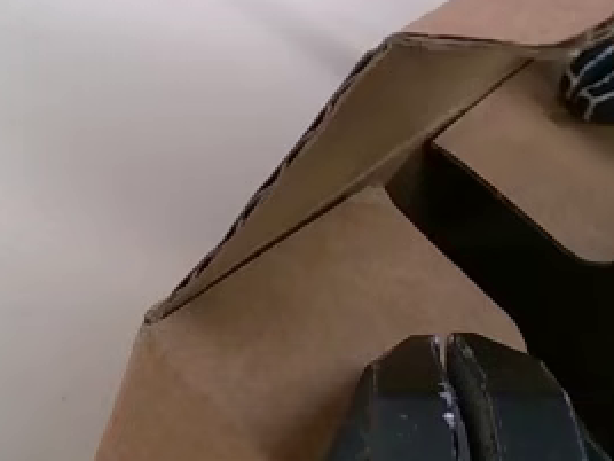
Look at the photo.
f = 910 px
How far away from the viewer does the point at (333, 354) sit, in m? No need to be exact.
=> 0.10
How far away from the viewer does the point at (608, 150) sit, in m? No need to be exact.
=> 0.14
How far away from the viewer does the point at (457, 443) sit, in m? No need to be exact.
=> 0.07
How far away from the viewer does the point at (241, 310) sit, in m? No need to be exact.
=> 0.10
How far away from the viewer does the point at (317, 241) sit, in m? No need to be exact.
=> 0.11
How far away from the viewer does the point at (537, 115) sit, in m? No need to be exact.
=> 0.14
